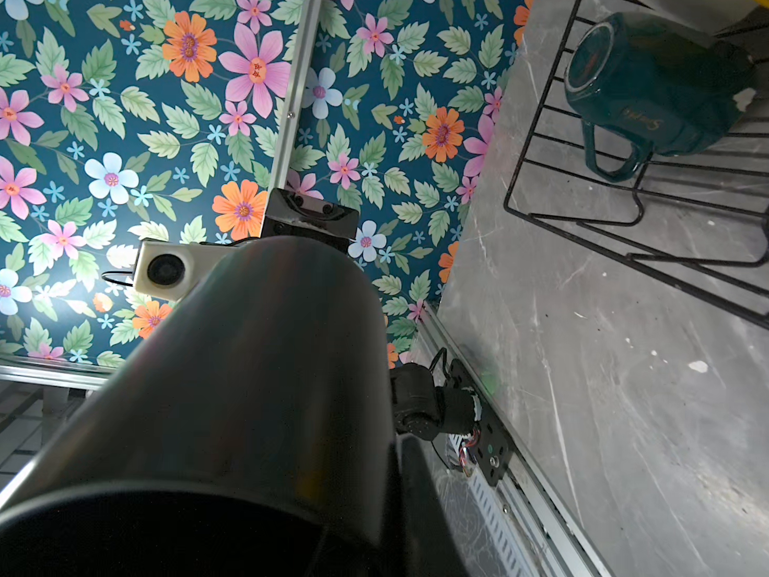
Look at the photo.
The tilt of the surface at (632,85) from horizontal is 77°.
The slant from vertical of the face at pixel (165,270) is 29°.
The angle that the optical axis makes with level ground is 16°.
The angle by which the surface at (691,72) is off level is 83°.
